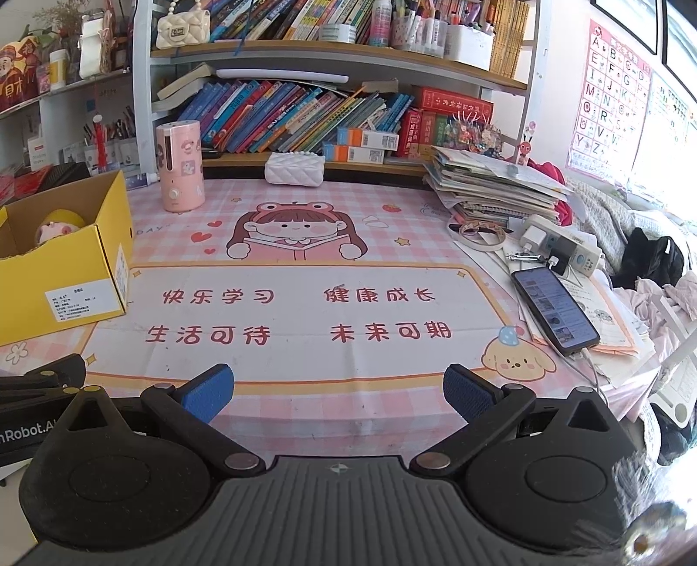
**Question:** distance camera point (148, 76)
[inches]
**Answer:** about 20.7 inches

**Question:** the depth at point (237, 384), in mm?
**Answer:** about 269 millimetres

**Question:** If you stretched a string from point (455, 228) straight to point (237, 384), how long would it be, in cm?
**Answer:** about 46.4 centimetres

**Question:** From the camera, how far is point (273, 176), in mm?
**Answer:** about 641 millimetres

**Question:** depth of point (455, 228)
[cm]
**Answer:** about 56.0 centimetres

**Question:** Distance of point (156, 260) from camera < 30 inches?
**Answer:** yes

